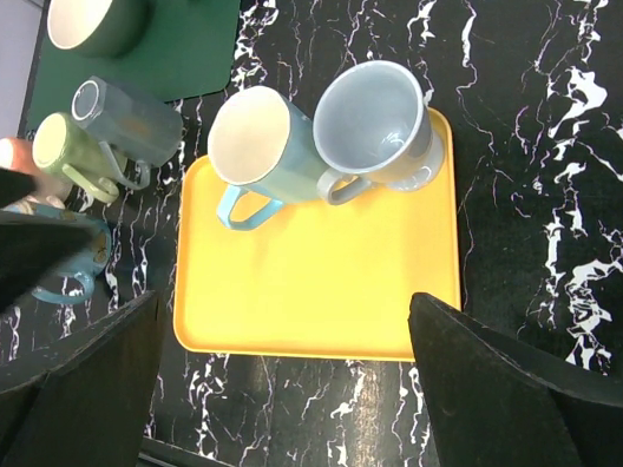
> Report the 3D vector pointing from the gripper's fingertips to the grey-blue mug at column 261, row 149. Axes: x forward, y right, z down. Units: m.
(0.213, -0.022, -0.093)
